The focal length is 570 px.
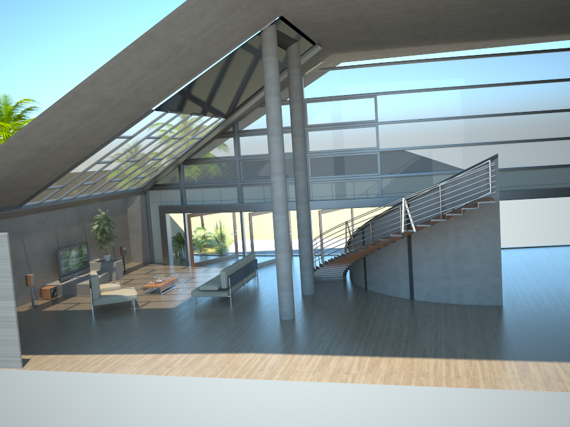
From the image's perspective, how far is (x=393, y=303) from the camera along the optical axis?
47.7 feet

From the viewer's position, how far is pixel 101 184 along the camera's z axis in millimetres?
17836

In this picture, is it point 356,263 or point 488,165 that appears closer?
point 488,165

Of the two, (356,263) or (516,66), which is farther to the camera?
(516,66)

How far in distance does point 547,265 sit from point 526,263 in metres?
0.70

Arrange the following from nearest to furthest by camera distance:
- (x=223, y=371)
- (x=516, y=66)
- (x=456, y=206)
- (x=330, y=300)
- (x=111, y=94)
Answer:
(x=223, y=371), (x=111, y=94), (x=456, y=206), (x=330, y=300), (x=516, y=66)

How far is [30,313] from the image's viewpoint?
16010 mm

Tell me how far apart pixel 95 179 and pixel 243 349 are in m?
7.92

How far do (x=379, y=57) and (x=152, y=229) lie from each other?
1075 centimetres

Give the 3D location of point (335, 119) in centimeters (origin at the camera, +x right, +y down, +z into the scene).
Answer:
(169, -316, 1926)

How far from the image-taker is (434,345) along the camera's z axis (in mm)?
11364

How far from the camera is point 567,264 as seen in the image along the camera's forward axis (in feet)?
57.8

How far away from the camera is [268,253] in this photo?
20.8 meters

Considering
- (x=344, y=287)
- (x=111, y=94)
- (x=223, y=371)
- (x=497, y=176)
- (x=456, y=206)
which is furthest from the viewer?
(x=344, y=287)

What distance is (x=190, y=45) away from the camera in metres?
11.7

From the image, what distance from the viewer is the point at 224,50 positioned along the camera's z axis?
13.0 metres

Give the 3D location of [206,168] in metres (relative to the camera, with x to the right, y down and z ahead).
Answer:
(-2.87, -1.63, 20.96)

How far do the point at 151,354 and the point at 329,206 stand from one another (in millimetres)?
9126

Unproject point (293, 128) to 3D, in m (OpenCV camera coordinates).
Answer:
(0.22, -2.33, 15.58)

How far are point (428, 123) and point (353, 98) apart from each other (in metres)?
2.58

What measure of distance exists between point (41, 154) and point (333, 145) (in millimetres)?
9721

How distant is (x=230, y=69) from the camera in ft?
47.1

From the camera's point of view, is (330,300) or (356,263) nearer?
(330,300)
